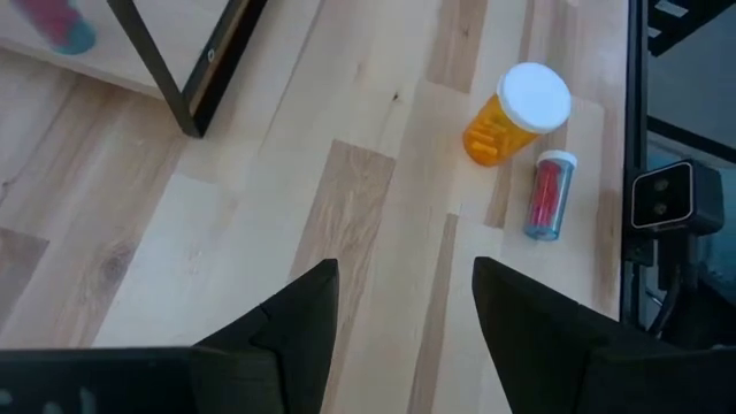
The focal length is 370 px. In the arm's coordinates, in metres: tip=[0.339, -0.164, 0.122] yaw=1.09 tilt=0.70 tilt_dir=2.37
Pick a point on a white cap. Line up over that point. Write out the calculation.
White cap: pixel (533, 91)
Spot straight below the gripper: (339, 305)
Gap right in the image ≈ 0.102 m
Gap up in the image ≈ 0.122 m
Image right, in the arm's axes = (cos(yaw), sin(yaw)) = (cos(1.09), sin(1.09)) = (0.462, 0.887)
Image up, in the arm's axes = (-sin(yaw), cos(yaw)) = (-0.887, 0.462)
Move = gap right × image right + gap up × image up = 0.102 × (0.462, 0.887) + 0.122 × (-0.887, 0.462) = (-0.061, 0.147) m
Goal = tip + move = (0.339, -0.164) + (-0.061, 0.147) = (0.278, -0.017) m
Distance to move = √((-0.061)² + 0.147²) = 0.159 m
Lined up before moving (within 0.02 m)? 0.159 ≥ 0.02, so no
